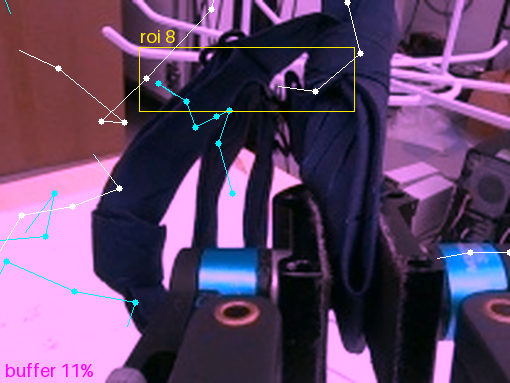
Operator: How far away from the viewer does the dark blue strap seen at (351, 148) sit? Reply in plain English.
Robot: Looks like 92 mm.
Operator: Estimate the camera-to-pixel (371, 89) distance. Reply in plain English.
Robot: About 89 mm from the camera.
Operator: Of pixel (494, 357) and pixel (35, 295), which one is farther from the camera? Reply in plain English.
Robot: Probably pixel (35, 295).
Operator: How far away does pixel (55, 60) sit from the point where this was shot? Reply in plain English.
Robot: Approximately 1827 mm.
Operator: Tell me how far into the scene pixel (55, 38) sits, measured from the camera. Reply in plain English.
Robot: Maybe 1798 mm.
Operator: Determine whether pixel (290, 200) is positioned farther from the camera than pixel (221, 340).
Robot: Yes.
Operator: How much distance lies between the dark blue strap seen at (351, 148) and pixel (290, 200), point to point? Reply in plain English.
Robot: They're about 15 mm apart.
